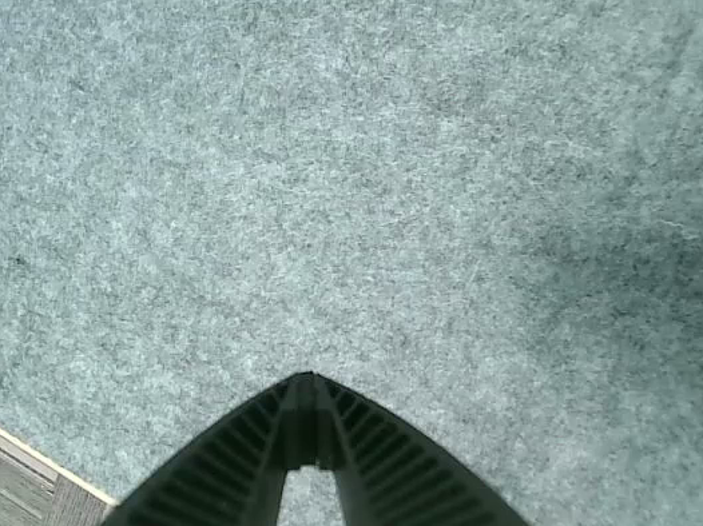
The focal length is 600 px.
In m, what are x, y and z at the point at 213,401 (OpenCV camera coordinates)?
(-0.056, 0.056, 0.242)

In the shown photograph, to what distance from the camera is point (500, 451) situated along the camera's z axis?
0.208 metres

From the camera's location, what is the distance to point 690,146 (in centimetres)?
19.0

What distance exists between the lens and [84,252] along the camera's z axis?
0.259 meters

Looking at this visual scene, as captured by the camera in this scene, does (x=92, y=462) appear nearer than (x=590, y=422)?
No

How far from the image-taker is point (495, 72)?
20.7cm

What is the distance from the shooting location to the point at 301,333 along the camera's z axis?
9.05 inches

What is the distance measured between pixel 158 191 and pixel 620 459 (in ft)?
0.650

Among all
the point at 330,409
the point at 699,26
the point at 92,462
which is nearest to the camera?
the point at 330,409

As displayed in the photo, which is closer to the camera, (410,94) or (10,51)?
(410,94)

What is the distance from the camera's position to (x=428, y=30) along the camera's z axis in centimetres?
21.4

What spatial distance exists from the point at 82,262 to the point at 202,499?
0.197 metres

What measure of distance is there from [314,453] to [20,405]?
21.3 centimetres

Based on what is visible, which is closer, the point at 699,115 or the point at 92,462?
the point at 699,115

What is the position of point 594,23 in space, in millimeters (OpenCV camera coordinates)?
(78, -77, 197)

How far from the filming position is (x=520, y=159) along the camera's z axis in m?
0.205

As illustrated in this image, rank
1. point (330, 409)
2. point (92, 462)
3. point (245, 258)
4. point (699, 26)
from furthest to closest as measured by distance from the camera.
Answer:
point (92, 462), point (245, 258), point (699, 26), point (330, 409)

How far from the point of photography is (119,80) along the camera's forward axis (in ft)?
0.828

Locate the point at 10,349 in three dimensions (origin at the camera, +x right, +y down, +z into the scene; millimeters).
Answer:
(-155, 39, 272)

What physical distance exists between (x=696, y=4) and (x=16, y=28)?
10.46 inches

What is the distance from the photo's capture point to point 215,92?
0.784 feet

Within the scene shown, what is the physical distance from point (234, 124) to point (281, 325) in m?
0.080

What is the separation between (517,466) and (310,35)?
0.172 metres
